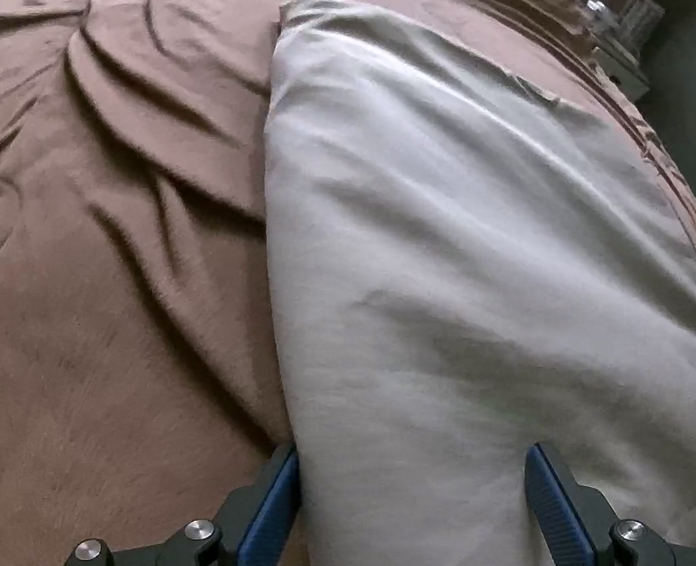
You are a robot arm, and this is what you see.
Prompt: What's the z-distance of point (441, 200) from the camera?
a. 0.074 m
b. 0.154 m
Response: b

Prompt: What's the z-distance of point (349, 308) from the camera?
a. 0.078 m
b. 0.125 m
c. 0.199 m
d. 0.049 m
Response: b

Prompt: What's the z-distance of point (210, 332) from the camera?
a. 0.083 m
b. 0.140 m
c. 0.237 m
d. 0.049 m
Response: b

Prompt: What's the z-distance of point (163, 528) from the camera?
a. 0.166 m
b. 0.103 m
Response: b

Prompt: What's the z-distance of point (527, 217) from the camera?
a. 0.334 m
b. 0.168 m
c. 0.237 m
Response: b

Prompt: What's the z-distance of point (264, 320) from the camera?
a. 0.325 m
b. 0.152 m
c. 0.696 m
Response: b

